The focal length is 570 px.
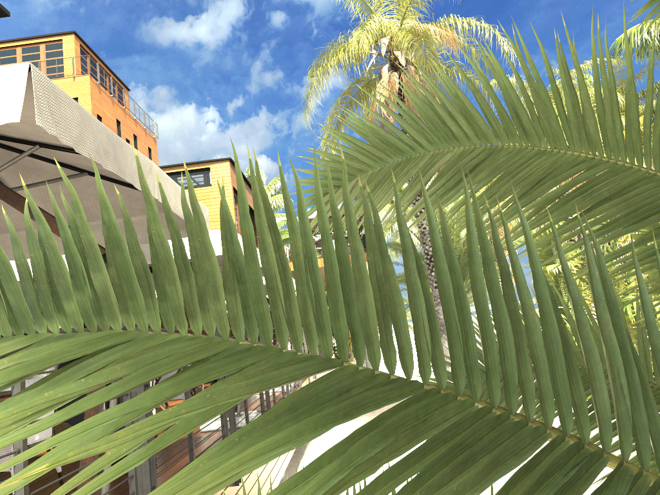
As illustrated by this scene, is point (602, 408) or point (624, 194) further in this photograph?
point (624, 194)

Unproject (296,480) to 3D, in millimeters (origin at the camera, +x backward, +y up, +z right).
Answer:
(-440, -188, -26)

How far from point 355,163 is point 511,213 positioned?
71 cm

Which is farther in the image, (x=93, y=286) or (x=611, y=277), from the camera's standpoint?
(x=611, y=277)

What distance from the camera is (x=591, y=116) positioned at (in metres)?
1.27

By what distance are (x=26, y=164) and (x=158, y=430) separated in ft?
11.7

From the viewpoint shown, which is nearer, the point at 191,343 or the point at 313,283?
the point at 191,343

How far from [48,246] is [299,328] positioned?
39cm

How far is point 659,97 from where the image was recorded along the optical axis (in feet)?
3.87

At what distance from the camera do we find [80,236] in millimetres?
773

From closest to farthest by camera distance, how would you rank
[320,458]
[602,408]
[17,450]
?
1. [320,458]
2. [602,408]
3. [17,450]

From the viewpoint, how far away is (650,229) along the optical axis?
23.1 feet

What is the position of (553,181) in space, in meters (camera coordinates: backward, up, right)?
(-1.28, 0.12, 0.50)

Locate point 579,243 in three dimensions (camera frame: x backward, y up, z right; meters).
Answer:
(-1.14, -0.01, 0.50)

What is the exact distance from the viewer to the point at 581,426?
553 millimetres

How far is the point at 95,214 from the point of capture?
418cm

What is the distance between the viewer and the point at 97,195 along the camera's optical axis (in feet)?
13.0

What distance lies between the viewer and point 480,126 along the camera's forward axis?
1.50 meters

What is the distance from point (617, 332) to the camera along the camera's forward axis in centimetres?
62

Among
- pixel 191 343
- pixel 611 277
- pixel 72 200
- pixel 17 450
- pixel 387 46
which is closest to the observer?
pixel 191 343

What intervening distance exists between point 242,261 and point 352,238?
0.47 ft

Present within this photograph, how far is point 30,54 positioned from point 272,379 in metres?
35.8

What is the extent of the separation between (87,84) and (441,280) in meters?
31.9
